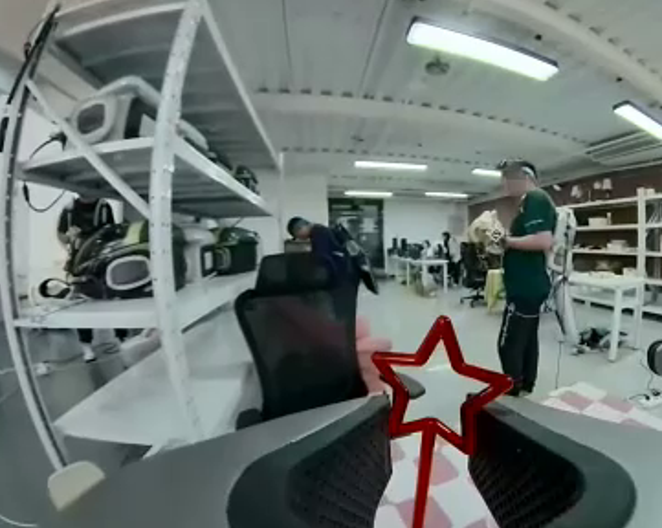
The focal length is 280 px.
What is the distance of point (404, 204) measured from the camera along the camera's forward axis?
5.362m

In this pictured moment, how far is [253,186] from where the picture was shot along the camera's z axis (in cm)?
200.2

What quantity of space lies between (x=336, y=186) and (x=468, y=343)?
13.371 feet

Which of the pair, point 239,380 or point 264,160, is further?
point 264,160

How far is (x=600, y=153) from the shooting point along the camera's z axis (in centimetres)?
283.7

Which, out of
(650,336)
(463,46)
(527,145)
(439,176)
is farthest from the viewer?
(439,176)

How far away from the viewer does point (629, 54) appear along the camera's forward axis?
3.625 feet

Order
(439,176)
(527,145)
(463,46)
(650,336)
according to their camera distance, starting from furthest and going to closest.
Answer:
(439,176) → (527,145) → (650,336) → (463,46)

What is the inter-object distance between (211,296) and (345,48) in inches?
97.19

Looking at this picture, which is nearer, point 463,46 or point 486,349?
point 463,46

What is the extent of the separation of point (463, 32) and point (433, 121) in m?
2.016

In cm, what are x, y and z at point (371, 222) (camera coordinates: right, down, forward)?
(80.0, -85.0, 566.2)

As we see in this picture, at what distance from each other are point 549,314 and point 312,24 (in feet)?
15.100

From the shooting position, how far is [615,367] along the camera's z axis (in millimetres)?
1550

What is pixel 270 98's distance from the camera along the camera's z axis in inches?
125.10

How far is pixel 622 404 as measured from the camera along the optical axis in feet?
1.270

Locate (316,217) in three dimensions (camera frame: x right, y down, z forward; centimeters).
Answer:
(-33.2, -99.9, 610.4)

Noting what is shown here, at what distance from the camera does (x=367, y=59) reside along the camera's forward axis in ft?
7.682

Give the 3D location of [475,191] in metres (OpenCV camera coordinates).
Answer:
(2.867, -1.516, 4.983)

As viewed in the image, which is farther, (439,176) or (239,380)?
(439,176)

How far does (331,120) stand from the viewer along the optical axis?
3.844m

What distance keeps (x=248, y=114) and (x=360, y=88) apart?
2106 millimetres

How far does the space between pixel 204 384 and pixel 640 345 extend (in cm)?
383.5
